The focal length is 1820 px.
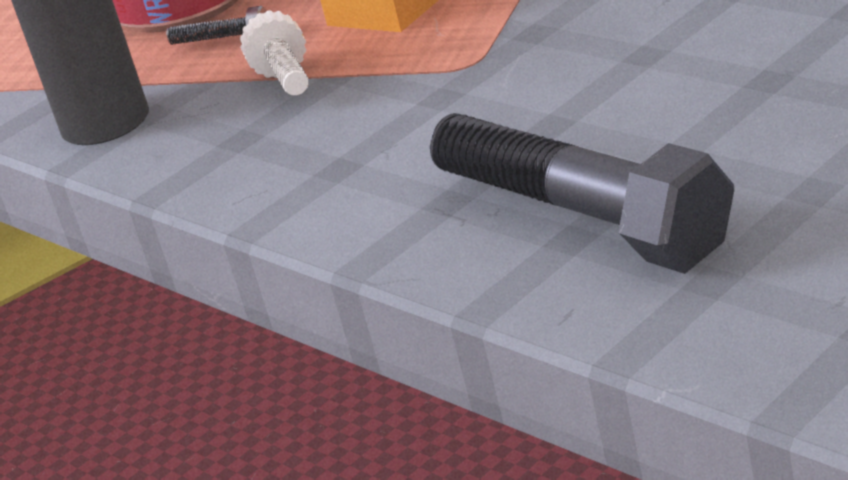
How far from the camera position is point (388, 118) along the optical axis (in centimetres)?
52.4

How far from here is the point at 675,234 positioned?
415 millimetres

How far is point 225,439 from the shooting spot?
1915 mm

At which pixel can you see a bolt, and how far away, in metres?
[643,198], 0.416 metres

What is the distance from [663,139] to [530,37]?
0.274 ft

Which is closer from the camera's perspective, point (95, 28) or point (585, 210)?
point (585, 210)

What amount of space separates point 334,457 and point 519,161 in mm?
1423

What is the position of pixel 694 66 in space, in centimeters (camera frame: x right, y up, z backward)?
(7.6, 4.9, -51.0)

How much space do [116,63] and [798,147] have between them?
0.207 meters

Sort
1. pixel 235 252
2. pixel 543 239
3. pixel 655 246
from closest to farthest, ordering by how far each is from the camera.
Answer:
1. pixel 655 246
2. pixel 543 239
3. pixel 235 252

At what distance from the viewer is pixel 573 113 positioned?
502 mm

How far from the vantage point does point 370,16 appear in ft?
1.883

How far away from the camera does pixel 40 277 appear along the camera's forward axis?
2.284 metres

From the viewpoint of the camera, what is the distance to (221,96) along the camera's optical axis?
22.10 inches

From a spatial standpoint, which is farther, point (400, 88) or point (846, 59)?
point (400, 88)

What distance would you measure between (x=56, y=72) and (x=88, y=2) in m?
0.024

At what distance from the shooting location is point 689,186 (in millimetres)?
414

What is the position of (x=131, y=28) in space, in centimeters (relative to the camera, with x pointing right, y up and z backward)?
(-9.9, 7.2, -61.5)
